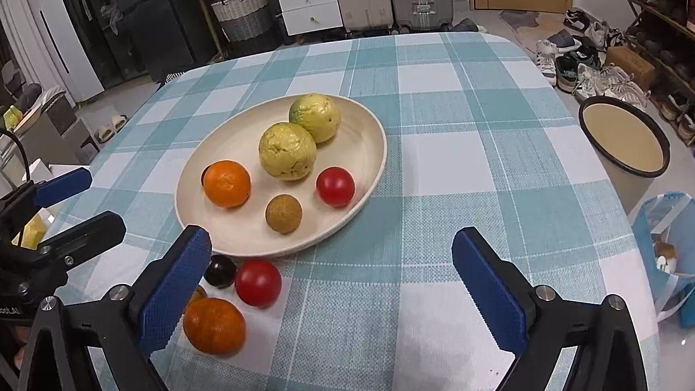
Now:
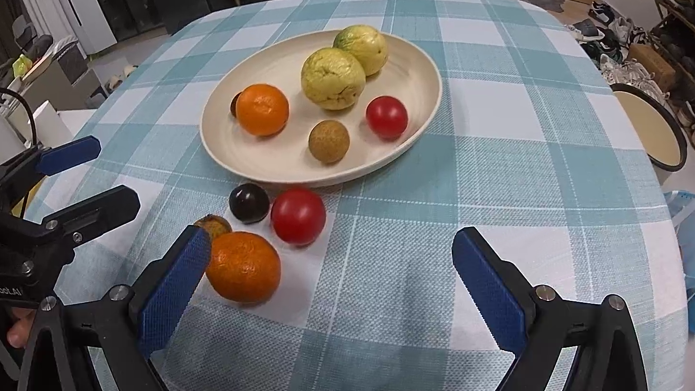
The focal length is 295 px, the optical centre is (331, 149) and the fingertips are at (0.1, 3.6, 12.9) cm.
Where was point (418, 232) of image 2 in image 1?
[363, 292]
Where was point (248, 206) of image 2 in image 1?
[217, 275]
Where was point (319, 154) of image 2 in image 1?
[275, 226]
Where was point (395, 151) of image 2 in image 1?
[342, 219]
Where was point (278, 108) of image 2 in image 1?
[240, 183]
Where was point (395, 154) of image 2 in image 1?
[343, 222]
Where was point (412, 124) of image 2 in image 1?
[360, 190]
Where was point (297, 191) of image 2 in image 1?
[256, 262]
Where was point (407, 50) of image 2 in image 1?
[360, 112]
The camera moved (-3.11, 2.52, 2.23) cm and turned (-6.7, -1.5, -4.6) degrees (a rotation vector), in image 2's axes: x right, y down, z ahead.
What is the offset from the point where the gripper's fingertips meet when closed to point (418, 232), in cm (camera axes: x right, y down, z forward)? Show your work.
Match in image 1: (363, 292)
Lens distortion: small
With the camera's turn undone = (363, 292) rotated by (6.7, 1.5, 4.6) degrees = (359, 254)
Parallax in x = 359 - 418 = -59 px
Pixels from centre = 359 - 331 = 28 px
Depth = (focal length * move right - pixels from centre * move ahead) / parallax = (295 * (-3.11) - 28 * 2.23) / (-59) = (-917.45 - 62.44) / (-59) = -979.89 / (-59) = 16.6 cm
Right of the camera ~ 5.2 cm
Down from the camera ~ 5.0 cm
From the fingertips = (right, down, depth) - fingertips = (5.2, 5.0, 16.6) - (0.1, 3.6, 12.9) = (5.1, 1.4, 3.7) cm
Between the fingers? no
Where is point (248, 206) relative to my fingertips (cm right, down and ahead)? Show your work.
Match in image 1: (217, 275)
Lens distortion: too large to triangulate
Depth by eye ~ 17.2 cm
Right of the camera ~ -5.1 cm
Down from the camera ~ 3.5 cm
From the fingertips = (right, down, depth) - fingertips = (-5.1, 3.5, 17.2) - (0.1, 3.6, 12.9) = (-5.2, -0.1, 4.3) cm
Between the fingers? no
